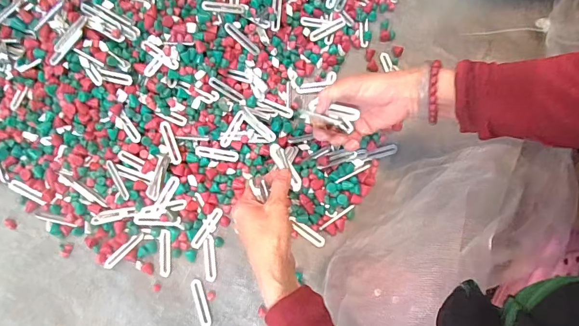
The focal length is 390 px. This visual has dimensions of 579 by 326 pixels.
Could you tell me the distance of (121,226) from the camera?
0.51 metres

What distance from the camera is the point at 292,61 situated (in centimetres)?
56.2

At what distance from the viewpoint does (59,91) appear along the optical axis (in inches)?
19.81

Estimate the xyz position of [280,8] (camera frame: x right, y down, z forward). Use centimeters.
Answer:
(-1.3, -21.9, 54.6)

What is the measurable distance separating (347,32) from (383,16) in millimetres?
64

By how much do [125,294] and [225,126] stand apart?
25.3 cm

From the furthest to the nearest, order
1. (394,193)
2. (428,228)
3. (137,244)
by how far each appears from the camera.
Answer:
(137,244)
(394,193)
(428,228)

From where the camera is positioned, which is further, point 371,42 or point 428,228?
point 371,42

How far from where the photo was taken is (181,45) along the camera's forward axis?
515mm

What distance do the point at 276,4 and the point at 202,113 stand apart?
18.7 cm

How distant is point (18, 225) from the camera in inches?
20.14

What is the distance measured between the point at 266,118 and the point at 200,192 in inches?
5.33

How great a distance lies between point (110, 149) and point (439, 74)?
414 mm

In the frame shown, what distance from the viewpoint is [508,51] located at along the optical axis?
565 mm

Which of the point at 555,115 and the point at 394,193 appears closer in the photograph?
the point at 555,115

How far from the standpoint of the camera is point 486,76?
374mm

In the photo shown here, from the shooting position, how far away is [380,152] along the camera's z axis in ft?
1.75

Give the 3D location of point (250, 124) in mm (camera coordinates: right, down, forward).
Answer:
(-55, -54, 536)

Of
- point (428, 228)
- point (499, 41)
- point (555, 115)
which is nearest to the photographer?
point (555, 115)

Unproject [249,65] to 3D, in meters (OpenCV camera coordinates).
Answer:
(-0.056, -0.137, 0.542)

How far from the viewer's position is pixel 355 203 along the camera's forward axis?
20.25 inches

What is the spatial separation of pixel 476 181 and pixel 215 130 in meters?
0.33

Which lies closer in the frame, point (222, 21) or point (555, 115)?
point (555, 115)
